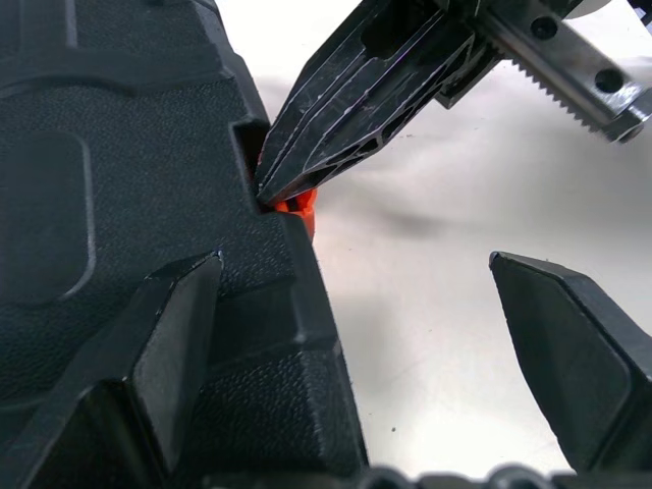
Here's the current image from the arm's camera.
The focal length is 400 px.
Between the spot at pixel (x=301, y=199) and the spot at pixel (x=495, y=199), how far is it? (Unit: m)
0.103 m

what is distance between the spot at pixel (x=253, y=160) and the spot at pixel (x=418, y=458)
(Unit: m)
0.113 m

depth of the spot at pixel (x=30, y=365)
(Unit: m)
0.091 m

